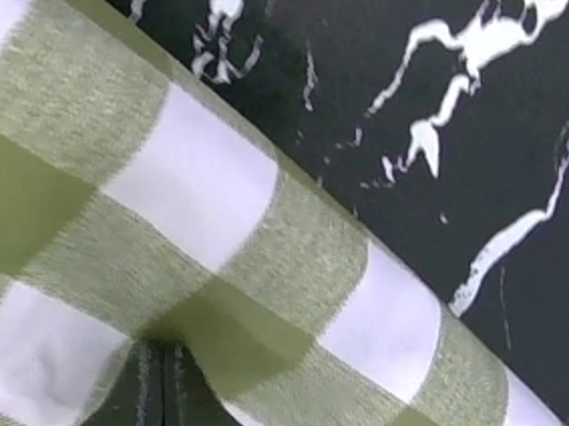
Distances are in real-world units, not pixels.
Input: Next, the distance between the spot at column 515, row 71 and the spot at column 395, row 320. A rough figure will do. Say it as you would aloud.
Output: Sixty-eight millimetres.
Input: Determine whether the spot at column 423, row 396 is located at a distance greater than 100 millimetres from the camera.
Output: Yes.
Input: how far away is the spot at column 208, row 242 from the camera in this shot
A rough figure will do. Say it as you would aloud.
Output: One hundred thirty-seven millimetres.
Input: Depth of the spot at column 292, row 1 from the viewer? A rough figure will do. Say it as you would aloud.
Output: One hundred fifty-eight millimetres.
